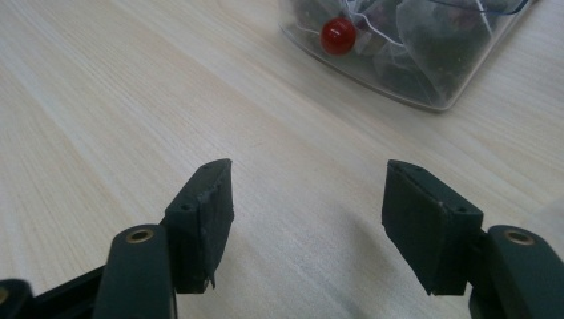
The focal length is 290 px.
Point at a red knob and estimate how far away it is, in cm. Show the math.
Location: (337, 36)
Endpoints: (321, 36), (355, 36)
Apparent size = 355 - 321 = 34 px
Actual size ≈ 1.6 cm
Depth = focal length * actual size / apparent size = 290 * 1.6 / 34 = 13.6 cm
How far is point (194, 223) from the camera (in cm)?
6.6
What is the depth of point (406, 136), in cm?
14.5
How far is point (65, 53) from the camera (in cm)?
17.7
